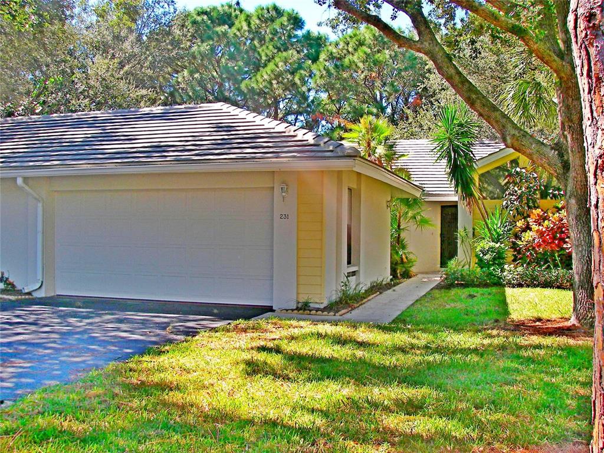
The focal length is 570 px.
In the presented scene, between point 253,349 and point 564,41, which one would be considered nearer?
point 253,349

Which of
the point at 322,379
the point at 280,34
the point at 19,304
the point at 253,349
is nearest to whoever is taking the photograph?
the point at 322,379

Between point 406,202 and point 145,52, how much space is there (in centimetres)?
1905

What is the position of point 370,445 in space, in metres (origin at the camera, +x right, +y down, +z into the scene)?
(0.46, 1.46, 3.79)

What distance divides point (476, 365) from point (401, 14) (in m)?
6.67

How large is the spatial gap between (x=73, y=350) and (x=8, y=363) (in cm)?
78

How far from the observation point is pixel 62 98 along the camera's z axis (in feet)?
86.2

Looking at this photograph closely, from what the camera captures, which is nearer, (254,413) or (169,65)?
(254,413)

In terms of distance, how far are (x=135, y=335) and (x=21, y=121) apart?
9.55 meters

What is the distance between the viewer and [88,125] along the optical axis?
42.4 feet

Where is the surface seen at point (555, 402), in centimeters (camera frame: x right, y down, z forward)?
(209, 145, 467)

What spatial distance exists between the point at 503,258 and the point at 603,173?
11.7m

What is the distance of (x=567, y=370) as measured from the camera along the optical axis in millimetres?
5645

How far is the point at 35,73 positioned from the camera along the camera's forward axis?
85.0 feet

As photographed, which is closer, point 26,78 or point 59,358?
point 59,358

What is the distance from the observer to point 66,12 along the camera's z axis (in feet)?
67.9

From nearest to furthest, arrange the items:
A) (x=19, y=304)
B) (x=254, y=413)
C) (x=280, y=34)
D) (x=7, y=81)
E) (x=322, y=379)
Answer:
(x=254, y=413) < (x=322, y=379) < (x=19, y=304) < (x=7, y=81) < (x=280, y=34)

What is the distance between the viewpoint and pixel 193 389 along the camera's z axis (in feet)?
16.3

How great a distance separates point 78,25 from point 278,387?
89.9 feet

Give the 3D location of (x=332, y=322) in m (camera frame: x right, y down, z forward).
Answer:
(0.46, 1.45, 8.49)

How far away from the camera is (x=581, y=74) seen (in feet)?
9.36

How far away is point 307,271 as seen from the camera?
971 centimetres

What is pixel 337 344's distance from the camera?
22.3ft
